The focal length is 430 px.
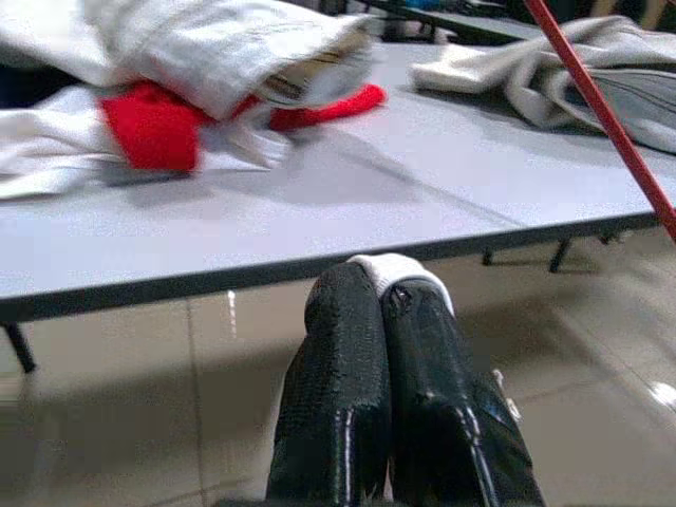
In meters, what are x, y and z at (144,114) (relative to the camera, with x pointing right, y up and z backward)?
(-0.122, 0.088, -0.267)

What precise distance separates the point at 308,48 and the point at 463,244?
161 millimetres

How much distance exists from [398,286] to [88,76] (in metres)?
0.32

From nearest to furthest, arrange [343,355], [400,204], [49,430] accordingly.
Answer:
[343,355]
[400,204]
[49,430]

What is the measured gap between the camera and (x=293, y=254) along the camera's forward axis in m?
0.25

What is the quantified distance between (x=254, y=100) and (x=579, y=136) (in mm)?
345

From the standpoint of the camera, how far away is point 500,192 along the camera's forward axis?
333mm

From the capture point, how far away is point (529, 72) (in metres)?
0.45

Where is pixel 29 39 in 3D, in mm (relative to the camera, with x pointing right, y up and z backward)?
(-217, 151, -300)

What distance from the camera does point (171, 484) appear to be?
2.730ft

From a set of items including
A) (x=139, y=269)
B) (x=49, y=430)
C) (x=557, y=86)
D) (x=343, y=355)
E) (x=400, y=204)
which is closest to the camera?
(x=343, y=355)

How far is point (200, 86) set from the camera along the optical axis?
0.28m

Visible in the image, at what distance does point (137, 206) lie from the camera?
27.1 centimetres

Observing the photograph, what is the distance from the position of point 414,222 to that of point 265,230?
0.321 ft

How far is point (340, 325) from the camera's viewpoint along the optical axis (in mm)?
69

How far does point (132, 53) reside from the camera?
274mm

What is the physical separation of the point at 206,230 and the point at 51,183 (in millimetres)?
100

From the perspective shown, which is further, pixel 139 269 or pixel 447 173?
pixel 447 173

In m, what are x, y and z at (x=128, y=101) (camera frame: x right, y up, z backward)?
(-0.134, 0.097, -0.271)

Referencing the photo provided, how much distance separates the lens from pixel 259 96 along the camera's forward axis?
0.31 m

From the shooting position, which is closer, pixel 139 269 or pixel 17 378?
pixel 139 269

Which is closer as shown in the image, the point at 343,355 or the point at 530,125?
the point at 343,355

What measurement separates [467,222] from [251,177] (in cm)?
15.6
